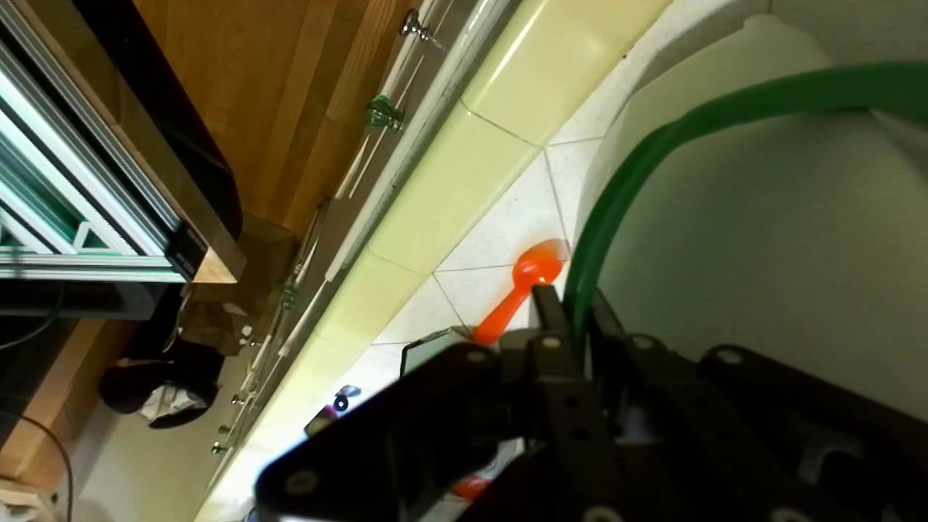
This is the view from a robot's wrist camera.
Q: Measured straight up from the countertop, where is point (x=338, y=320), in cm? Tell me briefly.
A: Point (x=338, y=320) is 0.0 cm above the countertop.
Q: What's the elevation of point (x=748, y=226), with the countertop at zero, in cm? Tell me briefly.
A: Measured up from the countertop, point (x=748, y=226) is at 12.9 cm.
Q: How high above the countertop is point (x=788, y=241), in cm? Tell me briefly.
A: Relative to the countertop, the height of point (x=788, y=241) is 13.7 cm.
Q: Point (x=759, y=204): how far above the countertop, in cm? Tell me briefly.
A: Relative to the countertop, the height of point (x=759, y=204) is 12.3 cm.
